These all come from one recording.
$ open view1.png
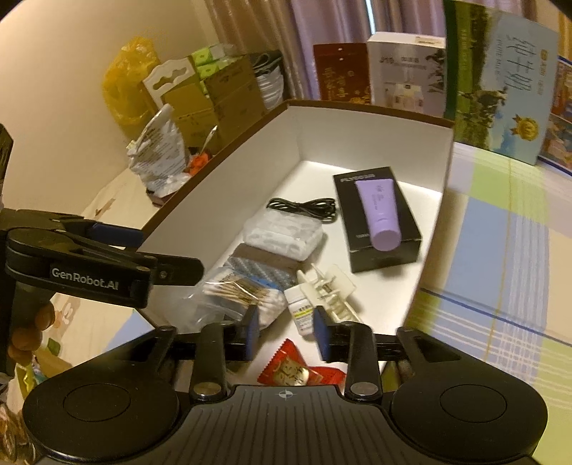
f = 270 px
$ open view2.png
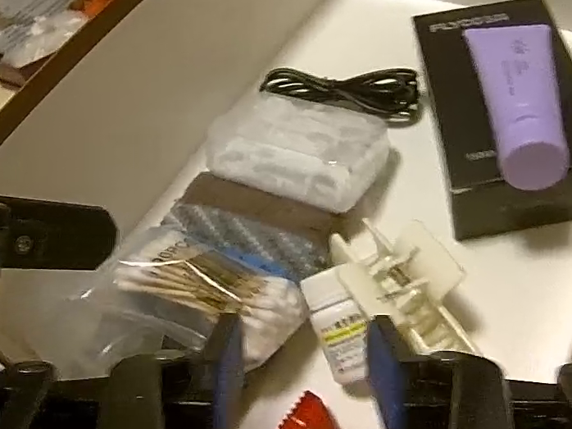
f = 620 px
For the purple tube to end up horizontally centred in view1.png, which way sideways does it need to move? left
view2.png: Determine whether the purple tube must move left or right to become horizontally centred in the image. left
